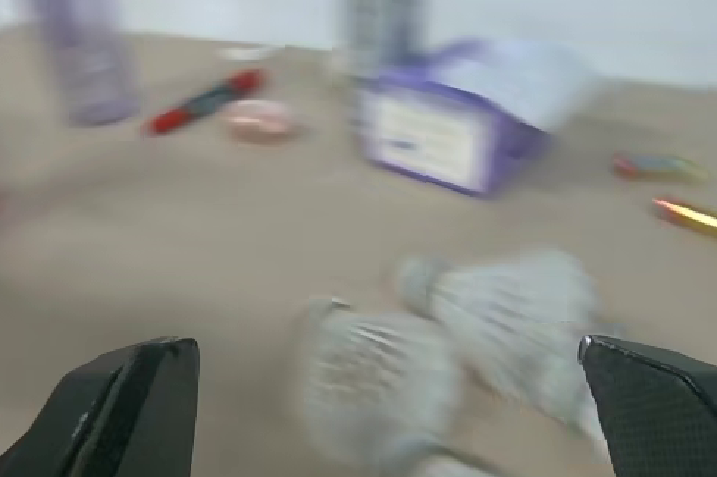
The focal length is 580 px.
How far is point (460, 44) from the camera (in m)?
0.380
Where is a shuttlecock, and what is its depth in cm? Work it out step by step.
Location: (382, 373)
Edges: (363, 464), (392, 313)
Size in the image = √((392 − 363)² + (464 − 313)²) = 154 px
Actual size ≈ 6.0 cm
Depth = focal length × actual size ÷ size in the image = 580 × 6.0 ÷ 154 = 22.6 cm
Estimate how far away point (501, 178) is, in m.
0.382
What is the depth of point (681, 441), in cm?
7.5
